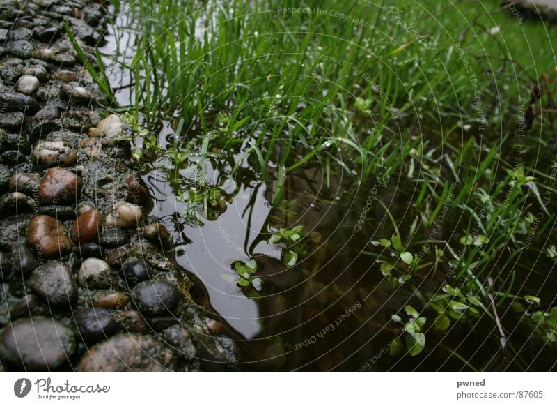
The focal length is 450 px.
Between the white pebble located at [124, 215] and the pebble located at [127, 355], the one more in the foreground is the pebble.
The white pebble located at [124, 215] and the brown pebble located at [48, 236] sit about 48 mm from each other.
The camera sees the brown pebble located at [48, 236] at a depth of 259 mm.
The camera is separated from the point at [1, 113] by 304 mm.
The depth at the point at [335, 300] is 298 mm.
The point at [68, 63] has a depth from the camera of 369 mm.
